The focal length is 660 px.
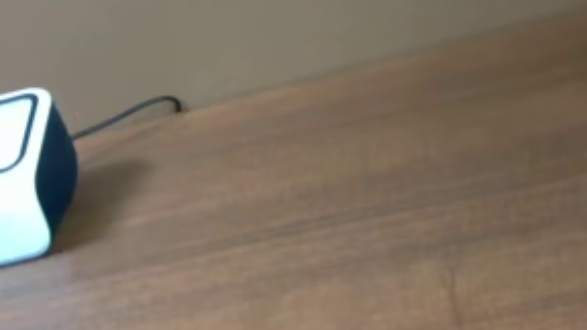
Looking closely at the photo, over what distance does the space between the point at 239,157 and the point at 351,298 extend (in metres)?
0.199

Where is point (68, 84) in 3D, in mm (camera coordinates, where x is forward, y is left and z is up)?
(622, 212, 77)

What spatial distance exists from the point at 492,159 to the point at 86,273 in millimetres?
282

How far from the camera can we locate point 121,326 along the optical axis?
0.398 m

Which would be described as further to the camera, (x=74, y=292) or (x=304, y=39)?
(x=304, y=39)

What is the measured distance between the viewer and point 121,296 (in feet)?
1.386

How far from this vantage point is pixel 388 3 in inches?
23.25

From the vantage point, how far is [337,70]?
2.046 feet

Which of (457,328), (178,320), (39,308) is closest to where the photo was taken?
(457,328)

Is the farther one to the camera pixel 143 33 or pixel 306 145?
pixel 143 33

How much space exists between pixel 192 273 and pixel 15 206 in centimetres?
14.4

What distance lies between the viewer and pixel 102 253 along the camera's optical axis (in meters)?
0.469

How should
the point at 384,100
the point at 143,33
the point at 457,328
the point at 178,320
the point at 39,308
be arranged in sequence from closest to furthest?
the point at 457,328
the point at 178,320
the point at 39,308
the point at 384,100
the point at 143,33

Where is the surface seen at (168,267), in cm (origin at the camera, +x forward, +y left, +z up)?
(43.4, 8.0, -6.5)

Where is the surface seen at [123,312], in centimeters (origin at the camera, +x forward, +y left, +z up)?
(40.8, 10.2, -8.8)

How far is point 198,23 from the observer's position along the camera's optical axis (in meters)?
0.594

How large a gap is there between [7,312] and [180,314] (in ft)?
0.431

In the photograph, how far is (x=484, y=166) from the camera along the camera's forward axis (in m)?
0.434

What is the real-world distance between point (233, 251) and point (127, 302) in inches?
2.82

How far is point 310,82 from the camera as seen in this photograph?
0.618 metres

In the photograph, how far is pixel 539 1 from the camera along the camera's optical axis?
0.594 m

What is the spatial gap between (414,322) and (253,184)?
0.625 ft

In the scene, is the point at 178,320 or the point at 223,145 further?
the point at 223,145
